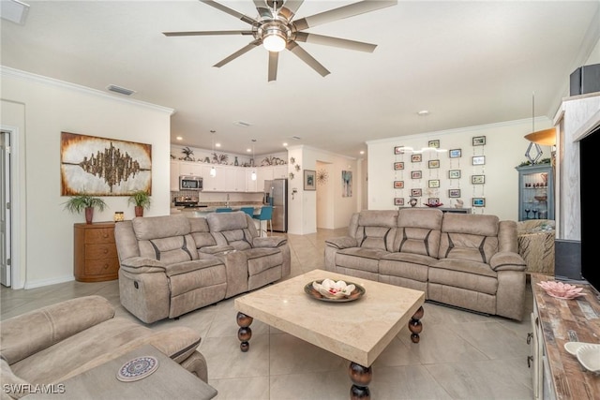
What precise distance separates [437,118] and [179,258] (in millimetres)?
5075

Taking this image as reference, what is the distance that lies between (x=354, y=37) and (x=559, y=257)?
241 centimetres

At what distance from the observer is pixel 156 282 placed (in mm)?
2363

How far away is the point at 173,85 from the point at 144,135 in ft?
4.00

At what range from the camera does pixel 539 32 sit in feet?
7.88

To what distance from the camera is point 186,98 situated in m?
4.03

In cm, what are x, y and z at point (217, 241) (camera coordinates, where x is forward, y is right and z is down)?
(347, -110, 55)

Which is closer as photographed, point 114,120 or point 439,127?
point 114,120

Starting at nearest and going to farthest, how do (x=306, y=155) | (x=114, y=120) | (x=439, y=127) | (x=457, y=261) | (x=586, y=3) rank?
(x=586, y=3) < (x=457, y=261) < (x=114, y=120) < (x=439, y=127) < (x=306, y=155)

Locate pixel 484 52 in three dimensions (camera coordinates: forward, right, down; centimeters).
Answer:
(274, 193, -154)

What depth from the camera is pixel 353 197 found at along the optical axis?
10.3 metres

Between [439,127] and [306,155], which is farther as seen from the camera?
[306,155]

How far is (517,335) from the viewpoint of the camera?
2221mm

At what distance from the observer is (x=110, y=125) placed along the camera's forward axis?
12.9 feet

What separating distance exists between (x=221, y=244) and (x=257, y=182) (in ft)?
19.0

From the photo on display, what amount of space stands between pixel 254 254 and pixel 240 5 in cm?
252

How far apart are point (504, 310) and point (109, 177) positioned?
5199mm

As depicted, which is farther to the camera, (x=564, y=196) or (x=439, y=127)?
(x=439, y=127)

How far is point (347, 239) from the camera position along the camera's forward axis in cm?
385

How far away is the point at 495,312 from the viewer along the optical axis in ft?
8.23

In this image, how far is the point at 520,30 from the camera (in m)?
2.38

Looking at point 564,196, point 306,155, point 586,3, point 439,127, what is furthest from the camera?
point 306,155

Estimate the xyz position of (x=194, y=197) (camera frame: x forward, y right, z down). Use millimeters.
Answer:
(7785, -3142, -84)
